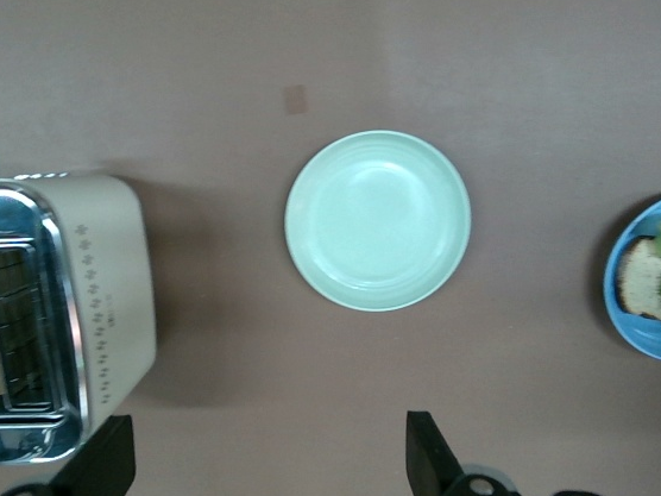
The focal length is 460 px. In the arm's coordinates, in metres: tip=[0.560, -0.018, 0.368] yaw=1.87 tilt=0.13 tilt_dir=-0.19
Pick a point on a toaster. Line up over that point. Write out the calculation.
Toaster: at (32, 314)
Going straight down, the gripper lands at: (313, 238)
Gap right in the image ≈ -0.230 m
Gap up in the image ≈ -0.034 m
Image right, in the arm's axes = (cos(yaw), sin(yaw)) = (cos(1.87), sin(1.87)) = (-0.295, 0.956)
Image up, in the arm's axes = (-sin(yaw), cos(yaw)) = (-0.956, -0.295)
Move = gap right * image right + gap up * image up = -0.230 * (-0.295, 0.956) + (-0.034) * (-0.956, -0.295) = (0.100, -0.210) m
Goal = tip + move = (0.560, -0.018) + (0.100, -0.210) = (0.660, -0.228) m
Length of the move = sqrt(0.100^2 + (-0.210)^2) = 0.233 m
Lined up before the move (within 0.02 m)? 0.233 >= 0.02, so no
